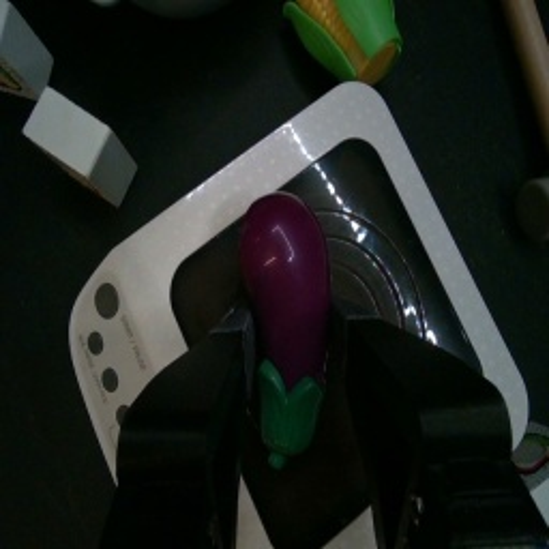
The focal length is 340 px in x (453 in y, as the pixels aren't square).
Judging by depth only, is the eggplant seen at x=290, y=279 nearer to the viewer than the white kitchen scale seen at x=194, y=236? Answer: Yes.
I'd like to know how much farther the spot at pixel x=48, y=320 is than the spot at pixel x=337, y=494 from where the camera is. Answer: 2.3 cm.
What's the as-the-crow-flies distance from the white kitchen scale seen at x=194, y=236 to the spot at pixel x=434, y=123? Answer: 14.4 cm.
Say which is more distant from the camera: the spot at pixel x=494, y=470 or the spot at pixel x=54, y=342. Answer: The spot at pixel x=54, y=342.
What's the additional depth of the spot at pixel x=434, y=123 compared with the spot at pixel x=395, y=258? Answer: 3.8 cm.
The spot at pixel x=395, y=258 to the eggplant seen at x=290, y=279, how far? Answer: 6.2 cm.
What's the length of the vector from the spot at pixel x=54, y=342 to the spot at pixel x=494, y=470? Answer: 18.2 cm.
How far apart are the spot at pixel x=453, y=28 and the spot at pixel x=337, y=494 in real space, point to point? Answer: 20.6 cm.
